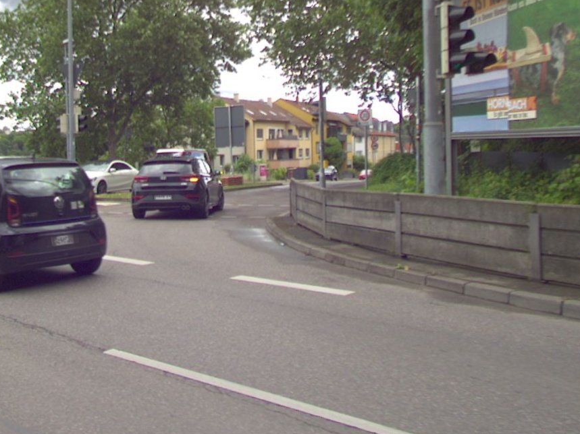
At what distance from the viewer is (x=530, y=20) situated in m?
10.7

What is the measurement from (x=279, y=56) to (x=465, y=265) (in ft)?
91.4

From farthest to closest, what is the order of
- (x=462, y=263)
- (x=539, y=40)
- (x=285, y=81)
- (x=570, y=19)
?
(x=285, y=81)
(x=539, y=40)
(x=570, y=19)
(x=462, y=263)

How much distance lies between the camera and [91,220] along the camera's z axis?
658 centimetres

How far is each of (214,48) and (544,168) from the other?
33356 millimetres

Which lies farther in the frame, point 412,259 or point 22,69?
point 22,69

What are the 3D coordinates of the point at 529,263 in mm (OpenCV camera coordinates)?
(2344, 424, 7390)

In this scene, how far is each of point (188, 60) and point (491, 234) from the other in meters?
32.9

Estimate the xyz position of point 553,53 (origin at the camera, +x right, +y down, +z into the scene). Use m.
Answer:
(3.68, -2.30, 10.27)

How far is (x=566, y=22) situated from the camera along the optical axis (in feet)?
32.5

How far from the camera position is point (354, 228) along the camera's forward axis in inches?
390

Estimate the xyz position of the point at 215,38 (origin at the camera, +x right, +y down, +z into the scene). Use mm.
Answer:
(-5113, -11850, 45026)

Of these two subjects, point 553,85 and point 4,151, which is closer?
point 4,151

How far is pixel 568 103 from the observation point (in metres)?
10.1

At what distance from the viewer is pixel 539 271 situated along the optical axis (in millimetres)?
7258

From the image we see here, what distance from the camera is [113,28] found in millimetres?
42544

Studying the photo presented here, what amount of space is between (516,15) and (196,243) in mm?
6083

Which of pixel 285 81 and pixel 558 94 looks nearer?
pixel 558 94

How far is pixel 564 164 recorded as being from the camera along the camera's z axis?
11330mm

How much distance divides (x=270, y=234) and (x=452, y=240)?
4.47m

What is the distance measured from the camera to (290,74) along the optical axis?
107 ft

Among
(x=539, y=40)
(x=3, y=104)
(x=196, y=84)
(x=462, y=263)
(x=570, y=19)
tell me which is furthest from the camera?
(x=196, y=84)

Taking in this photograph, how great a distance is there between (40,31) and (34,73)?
598 centimetres
